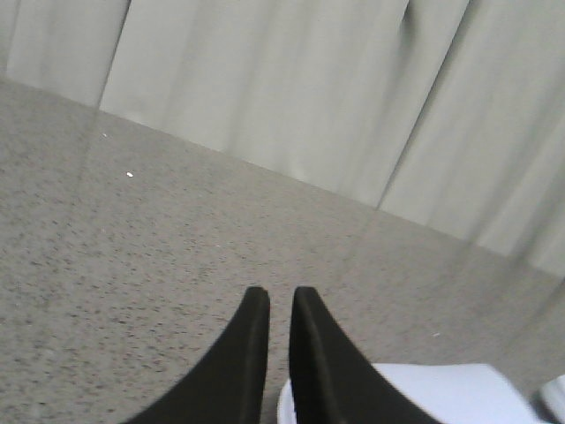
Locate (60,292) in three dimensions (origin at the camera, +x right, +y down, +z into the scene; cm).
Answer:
(-12.6, 5.6, 24.9)

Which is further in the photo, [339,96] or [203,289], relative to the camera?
[339,96]

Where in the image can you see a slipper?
(441,398)

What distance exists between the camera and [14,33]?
0.541 m

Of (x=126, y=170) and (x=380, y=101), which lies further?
(x=380, y=101)

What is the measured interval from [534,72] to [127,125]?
593mm

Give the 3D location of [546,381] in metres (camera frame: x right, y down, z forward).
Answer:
(0.231, 0.164, 0.385)

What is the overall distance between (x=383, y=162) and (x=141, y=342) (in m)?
0.494

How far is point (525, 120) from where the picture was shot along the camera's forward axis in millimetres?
680

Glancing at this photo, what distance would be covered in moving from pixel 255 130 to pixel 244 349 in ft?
1.853

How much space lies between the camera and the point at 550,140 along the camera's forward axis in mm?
670

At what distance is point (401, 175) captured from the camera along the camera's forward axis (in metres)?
0.666

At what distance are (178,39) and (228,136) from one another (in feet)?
0.467

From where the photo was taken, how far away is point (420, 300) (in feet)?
1.411

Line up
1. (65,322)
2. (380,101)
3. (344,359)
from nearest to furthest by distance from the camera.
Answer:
(344,359) < (65,322) < (380,101)

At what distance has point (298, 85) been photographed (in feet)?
2.012

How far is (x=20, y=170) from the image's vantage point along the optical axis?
14.10 inches

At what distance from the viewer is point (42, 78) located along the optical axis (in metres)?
0.565
